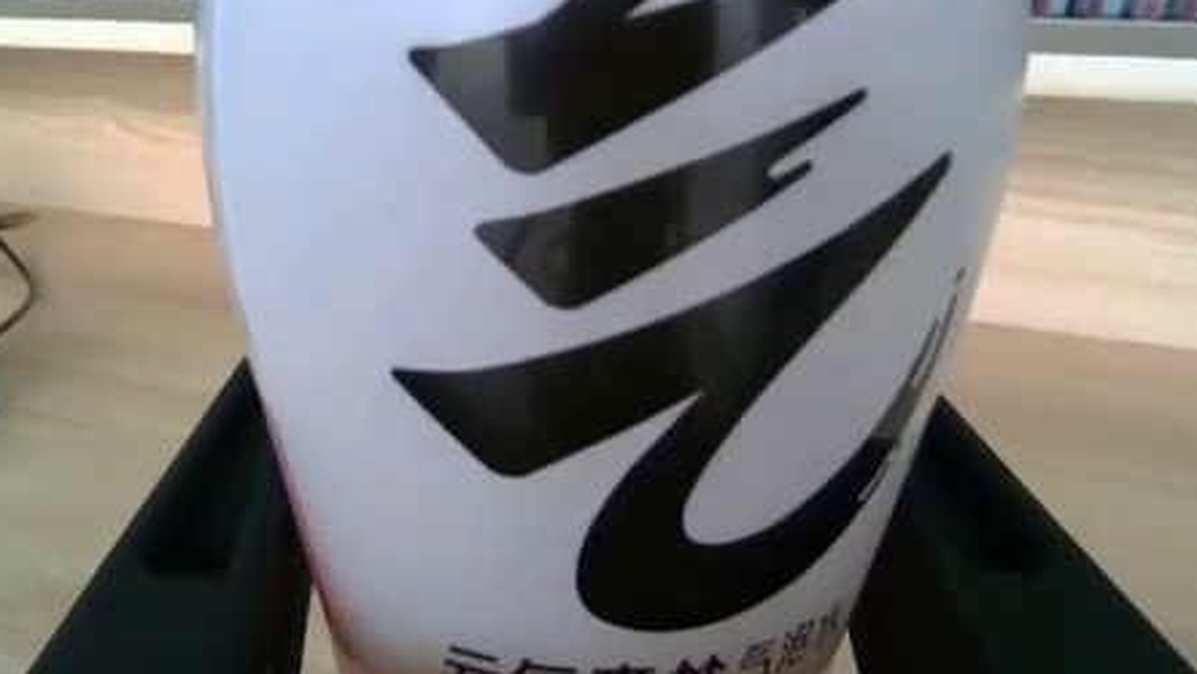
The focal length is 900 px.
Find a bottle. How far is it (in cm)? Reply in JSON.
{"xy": [602, 330], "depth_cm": 6.1}
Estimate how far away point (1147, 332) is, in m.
0.508
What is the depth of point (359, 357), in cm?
6.6
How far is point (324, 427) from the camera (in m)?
0.072
